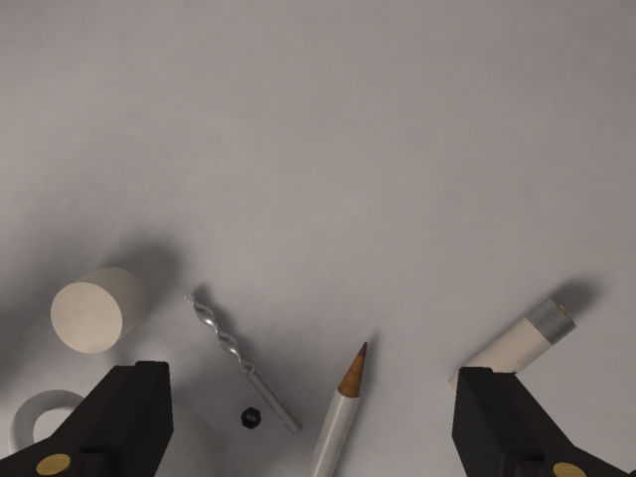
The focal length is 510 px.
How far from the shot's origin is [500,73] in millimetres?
234

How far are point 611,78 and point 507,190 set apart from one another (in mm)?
67

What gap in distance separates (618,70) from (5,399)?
0.37 metres

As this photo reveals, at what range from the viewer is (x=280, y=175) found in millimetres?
254

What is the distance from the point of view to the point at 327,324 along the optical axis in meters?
0.27

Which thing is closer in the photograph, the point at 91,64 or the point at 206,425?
the point at 91,64

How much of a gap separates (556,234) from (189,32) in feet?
0.67

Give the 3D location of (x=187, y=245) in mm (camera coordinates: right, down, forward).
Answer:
(-69, 4, 266)

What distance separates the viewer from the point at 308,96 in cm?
24.5

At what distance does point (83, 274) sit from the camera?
0.28 meters

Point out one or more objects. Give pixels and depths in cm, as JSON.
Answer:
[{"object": "marker", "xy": [338, 419], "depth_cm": 26.3}, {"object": "nut", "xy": [248, 422], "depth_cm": 28.1}, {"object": "cylinder", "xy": [98, 309], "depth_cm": 24.6}, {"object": "battery", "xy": [524, 341], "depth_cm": 24.1}]

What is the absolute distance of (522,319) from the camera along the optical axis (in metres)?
0.25

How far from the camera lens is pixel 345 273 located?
0.856 feet

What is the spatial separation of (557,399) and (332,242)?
0.468 ft

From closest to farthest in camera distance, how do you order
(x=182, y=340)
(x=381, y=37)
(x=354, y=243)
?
(x=381, y=37) → (x=354, y=243) → (x=182, y=340)

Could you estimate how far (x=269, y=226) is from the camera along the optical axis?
26.0 cm

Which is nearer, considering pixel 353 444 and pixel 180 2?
pixel 180 2

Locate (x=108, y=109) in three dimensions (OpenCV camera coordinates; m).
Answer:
(-0.106, -0.065, 0.256)
